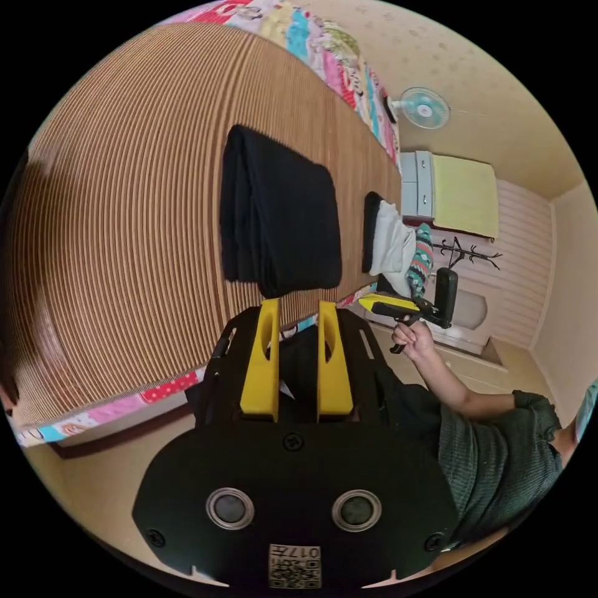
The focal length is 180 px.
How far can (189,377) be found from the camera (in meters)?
0.267

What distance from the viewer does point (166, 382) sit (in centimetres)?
23.5
